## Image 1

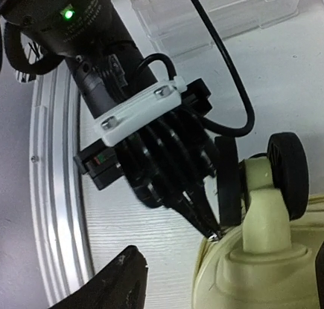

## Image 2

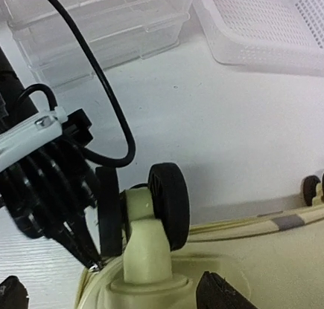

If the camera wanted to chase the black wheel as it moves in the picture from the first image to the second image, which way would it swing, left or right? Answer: left
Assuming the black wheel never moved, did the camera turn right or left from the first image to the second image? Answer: right
